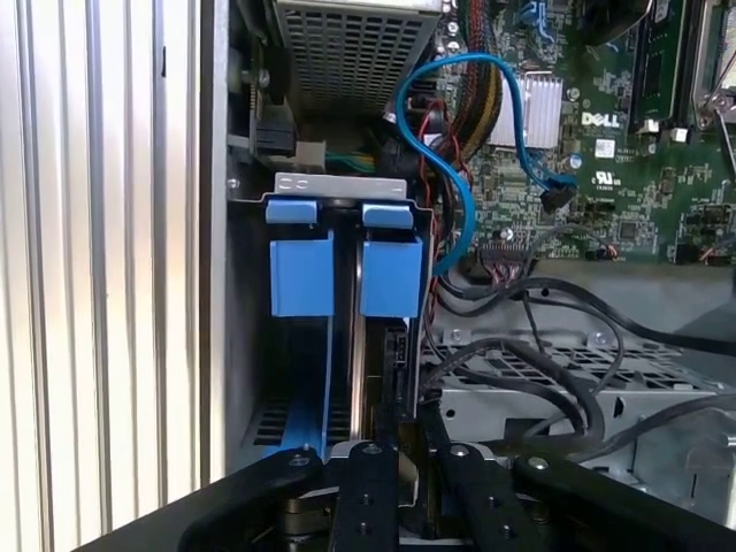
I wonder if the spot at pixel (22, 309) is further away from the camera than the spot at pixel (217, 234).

yes

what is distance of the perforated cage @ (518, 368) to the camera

262 mm

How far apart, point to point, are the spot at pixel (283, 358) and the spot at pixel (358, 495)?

217 mm

